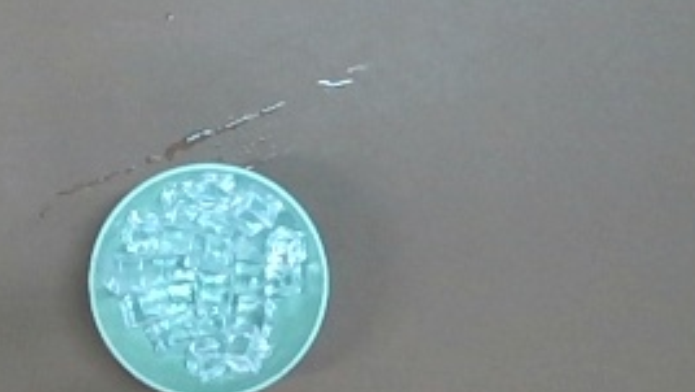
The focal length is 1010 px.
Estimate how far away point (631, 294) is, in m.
0.61
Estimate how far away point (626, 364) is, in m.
0.62
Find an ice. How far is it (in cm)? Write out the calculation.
Pixel: (203, 281)
Opposite edges: (160, 353), (252, 187)
Apparent span = sqrt((252 - 160)^2 + (353 - 187)^2) = 190 px
Physical span: about 11.1 cm
Depth = focal length * physical span / apparent span = 1010 * 11.1 / 190 = 59.0 cm
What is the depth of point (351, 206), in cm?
61.1
